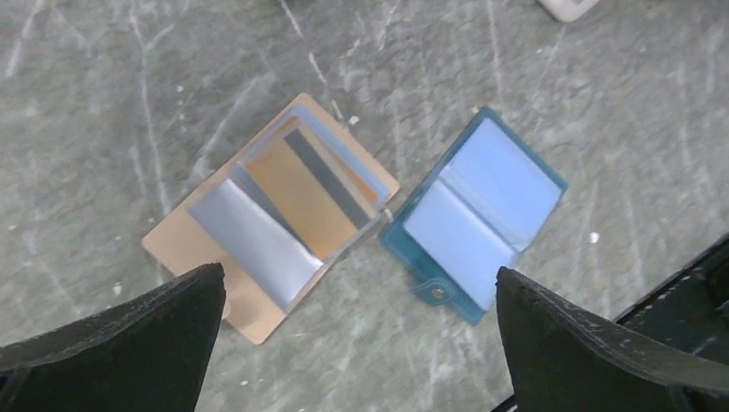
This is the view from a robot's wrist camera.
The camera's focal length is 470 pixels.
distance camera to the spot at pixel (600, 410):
8 centimetres
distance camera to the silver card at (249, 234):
33 centimetres
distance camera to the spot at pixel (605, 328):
9 centimetres
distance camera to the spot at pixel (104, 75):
33 centimetres
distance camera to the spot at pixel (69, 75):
32 centimetres
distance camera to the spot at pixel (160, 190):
32 centimetres
